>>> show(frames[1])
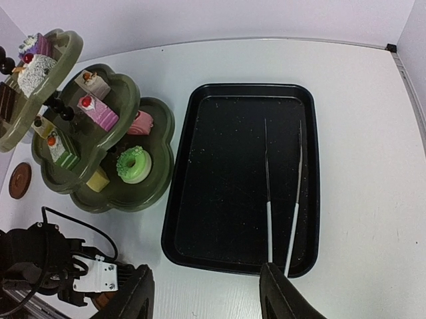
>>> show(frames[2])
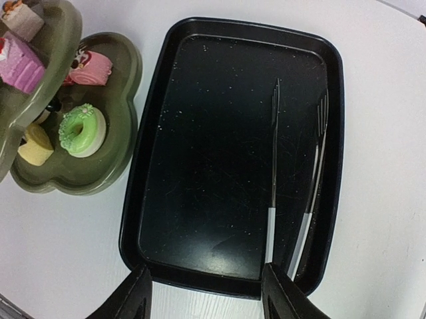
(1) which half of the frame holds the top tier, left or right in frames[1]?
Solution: Left.
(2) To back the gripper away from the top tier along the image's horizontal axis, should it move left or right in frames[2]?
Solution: Right.
